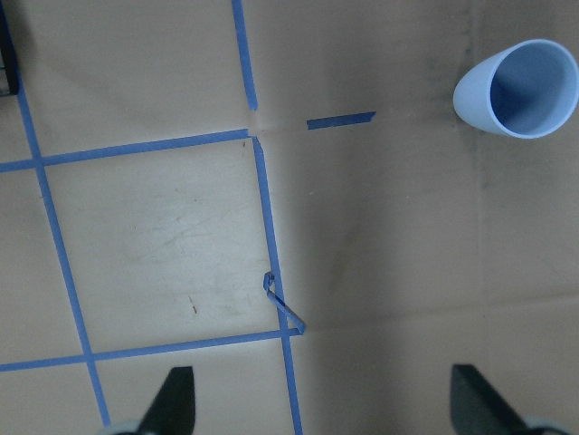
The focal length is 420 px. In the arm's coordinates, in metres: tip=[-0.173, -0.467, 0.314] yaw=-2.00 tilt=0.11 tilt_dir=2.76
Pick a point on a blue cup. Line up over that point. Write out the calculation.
Blue cup: at (521, 92)
Spot straight below the gripper: (301, 209)
Offset right in the picture ≈ 0.215 m
Offset up in the picture ≈ 0.121 m
Picture right, in the arm's axes = (cos(yaw), sin(yaw)) = (cos(-2.00), sin(-2.00)) = (-0.416, -0.909)
Picture up, in the arm's axes = (-sin(yaw), cos(yaw)) = (0.909, -0.416)
Move = offset right × picture right + offset up × picture up = 0.215 × (-0.416, -0.909) + 0.121 × (0.909, -0.416) = (0.021, -0.246) m
Goal = tip + move = (-0.173, -0.467) + (0.021, -0.246) = (-0.152, -0.713) m
Distance to move = √(0.021² + (-0.246)²) = 0.247 m
Lined up to begin with (within 0.02 m)? 0.247 ≥ 0.02, so no
